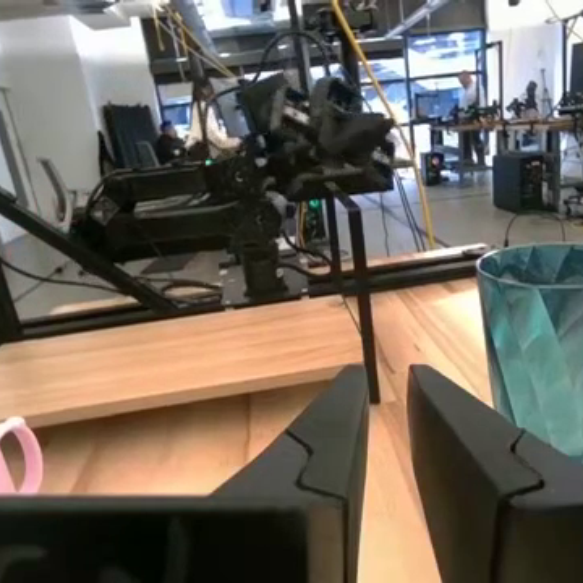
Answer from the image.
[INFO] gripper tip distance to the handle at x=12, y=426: 34.4 cm
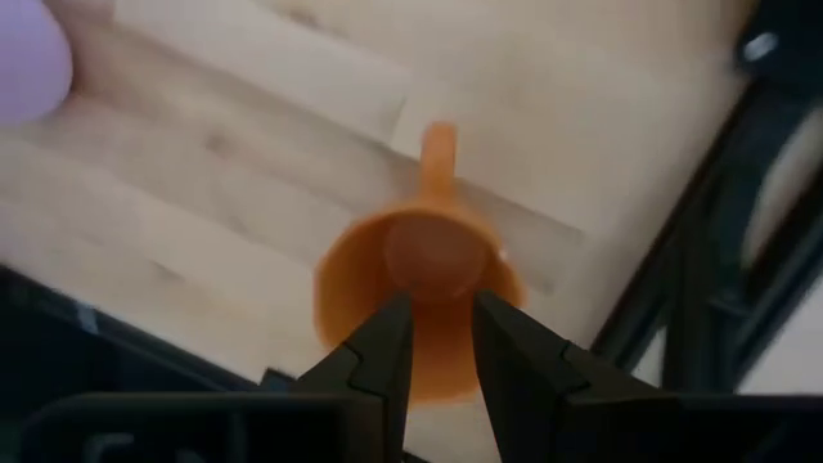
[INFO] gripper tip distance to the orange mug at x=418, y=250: 15.0 cm
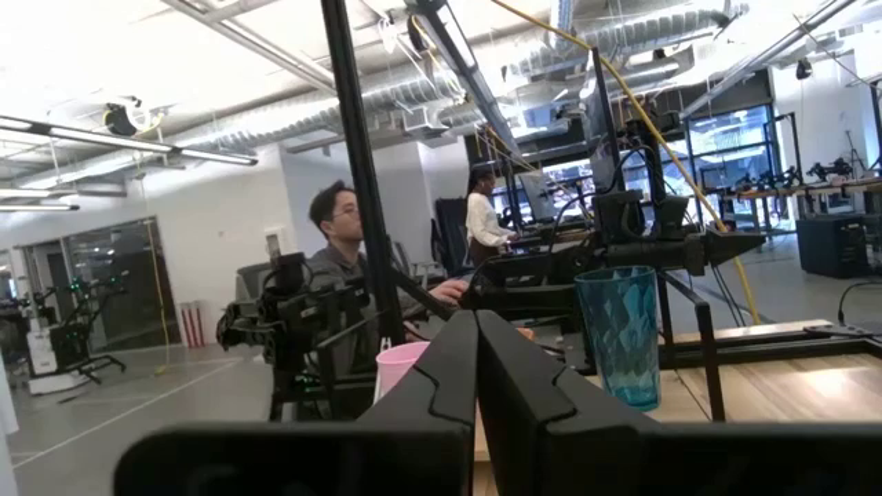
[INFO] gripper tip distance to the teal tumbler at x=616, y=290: 42.3 cm
